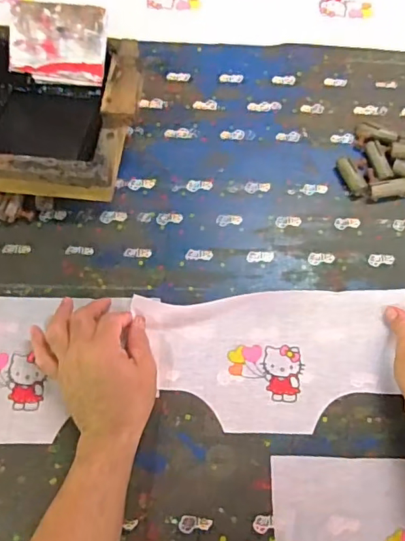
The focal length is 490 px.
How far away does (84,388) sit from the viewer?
19.19 inches

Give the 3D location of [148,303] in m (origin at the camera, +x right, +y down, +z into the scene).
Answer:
(-0.061, 0.039, 0.559)

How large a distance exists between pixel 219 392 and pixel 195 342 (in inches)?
2.47

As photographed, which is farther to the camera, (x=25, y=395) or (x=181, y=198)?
(x=181, y=198)

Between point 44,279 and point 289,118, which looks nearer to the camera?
point 44,279

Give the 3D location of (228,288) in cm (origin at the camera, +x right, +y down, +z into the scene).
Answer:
(3.1, 2.2, 59.7)

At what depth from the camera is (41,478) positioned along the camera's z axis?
0.50 m

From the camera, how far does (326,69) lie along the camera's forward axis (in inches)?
29.52

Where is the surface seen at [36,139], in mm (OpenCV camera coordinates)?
(-220, -173, 666)

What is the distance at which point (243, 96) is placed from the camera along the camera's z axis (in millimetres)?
726

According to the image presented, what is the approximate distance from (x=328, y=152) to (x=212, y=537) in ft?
1.65

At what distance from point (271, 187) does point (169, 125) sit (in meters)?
0.17

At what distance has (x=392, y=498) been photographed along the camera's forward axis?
504 mm

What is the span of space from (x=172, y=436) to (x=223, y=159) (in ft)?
1.21

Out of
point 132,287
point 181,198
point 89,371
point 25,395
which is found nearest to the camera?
point 89,371

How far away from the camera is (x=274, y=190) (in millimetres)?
657

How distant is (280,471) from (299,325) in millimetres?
164

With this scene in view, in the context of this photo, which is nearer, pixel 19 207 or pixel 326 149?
pixel 19 207

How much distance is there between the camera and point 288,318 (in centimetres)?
57.5

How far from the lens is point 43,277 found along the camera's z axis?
0.60 m

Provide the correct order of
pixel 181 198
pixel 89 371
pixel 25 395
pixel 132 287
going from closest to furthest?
pixel 89 371
pixel 25 395
pixel 132 287
pixel 181 198

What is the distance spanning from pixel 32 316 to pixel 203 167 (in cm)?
29.5

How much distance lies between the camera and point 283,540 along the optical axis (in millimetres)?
484
